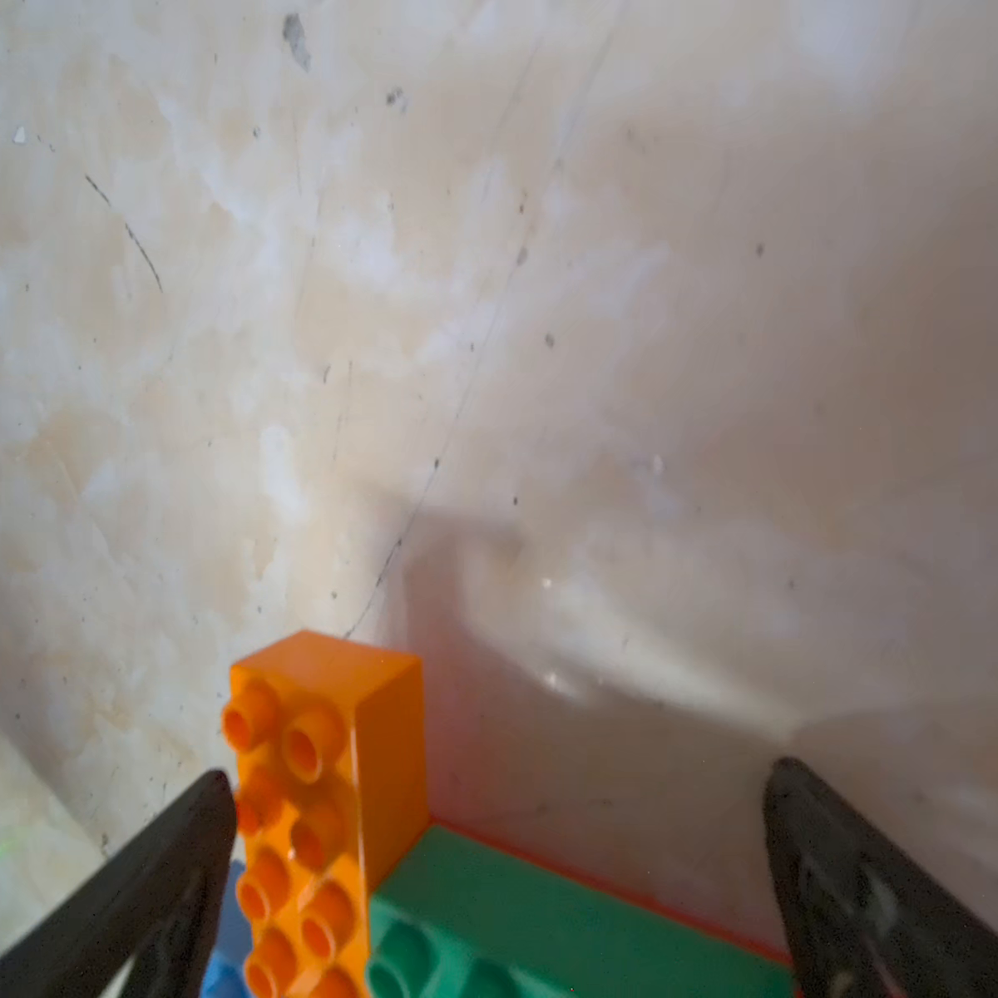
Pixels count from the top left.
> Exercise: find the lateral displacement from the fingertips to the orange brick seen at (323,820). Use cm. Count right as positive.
-2.9
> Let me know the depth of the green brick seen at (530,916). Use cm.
9.8
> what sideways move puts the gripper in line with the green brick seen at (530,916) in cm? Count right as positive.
+0.7
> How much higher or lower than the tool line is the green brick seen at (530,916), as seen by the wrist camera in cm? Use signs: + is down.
+1.9
